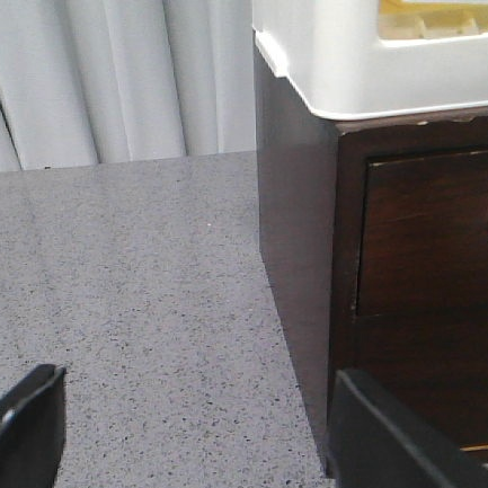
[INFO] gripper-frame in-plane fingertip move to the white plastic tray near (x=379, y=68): right: 70mm; up: 61mm
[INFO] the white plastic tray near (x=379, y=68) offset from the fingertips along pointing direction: 123mm
